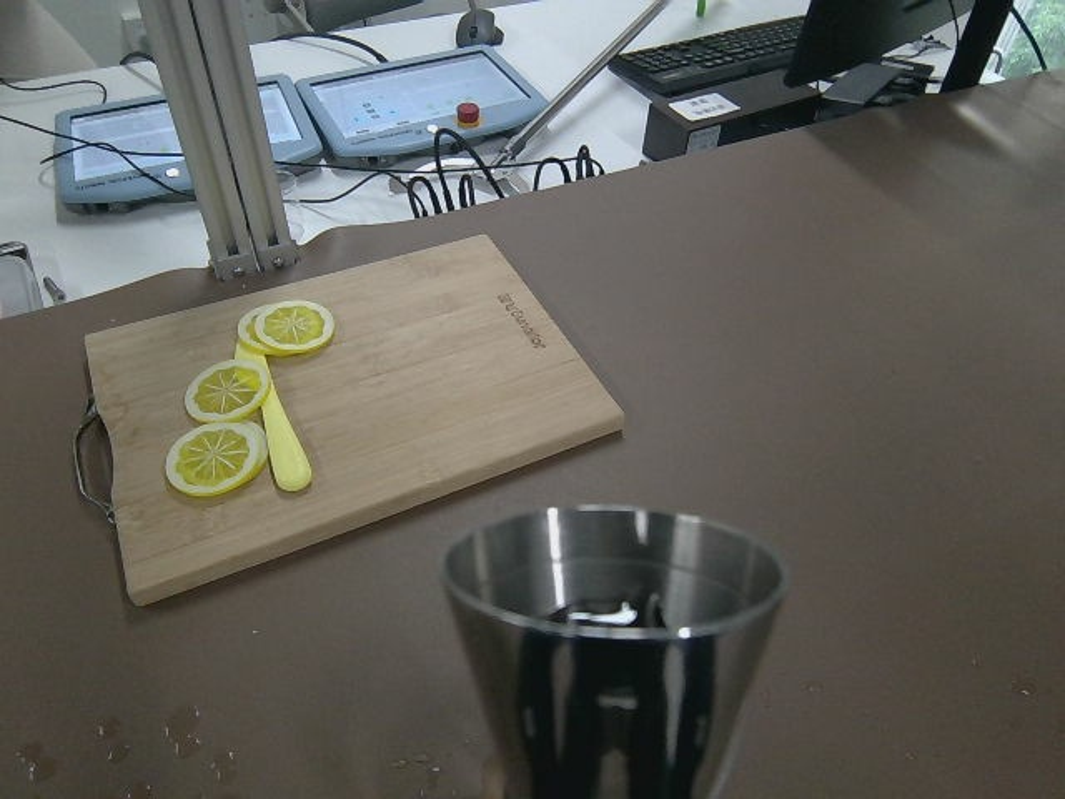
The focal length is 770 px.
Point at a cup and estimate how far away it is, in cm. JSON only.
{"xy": [586, 653], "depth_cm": 22.6}
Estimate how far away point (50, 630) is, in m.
0.437
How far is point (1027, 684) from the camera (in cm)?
43.7
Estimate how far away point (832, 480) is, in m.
0.532
